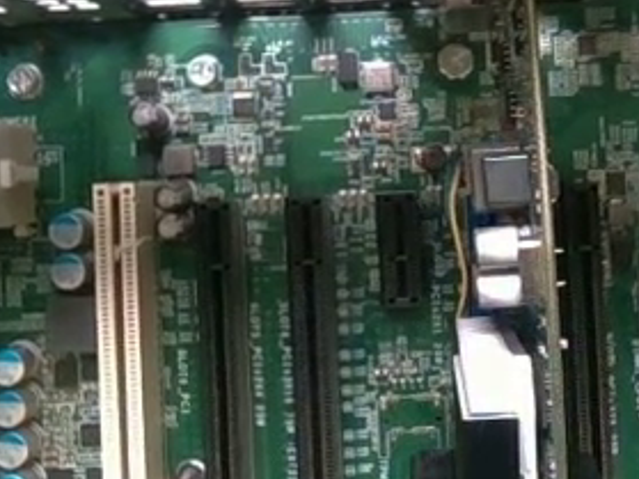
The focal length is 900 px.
Operator: I'd like the distance from the camera to the spot at pixel 633,35. In inches, please. Answer in JSON.
Robot: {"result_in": 7.9}
Operator: Guess how far the spot at pixel 624,161 is from the lens. In inches, please. Answer in JSON.
Robot: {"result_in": 8.0}
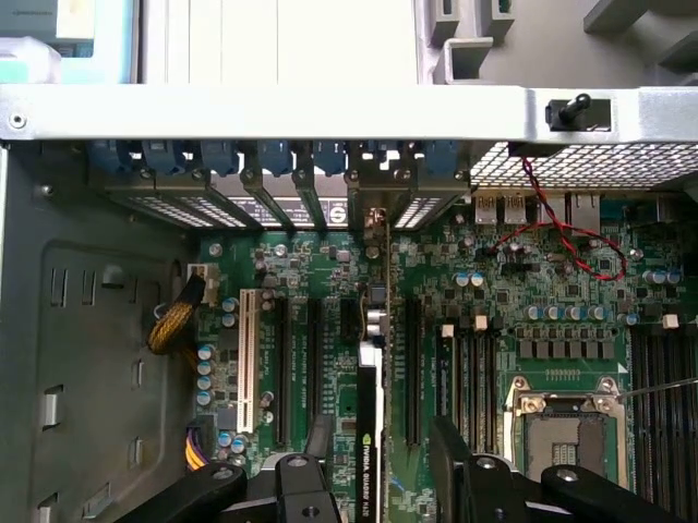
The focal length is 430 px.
Operator: I'd like the distance from the camera to the spot at pixel 303,161. In inches, please. Answer in JSON.
Robot: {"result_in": 6.6}
Operator: Guess how far the spot at pixel 411,38 is from the lens. In inches, please. Answer in JSON.
Robot: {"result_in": 11.9}
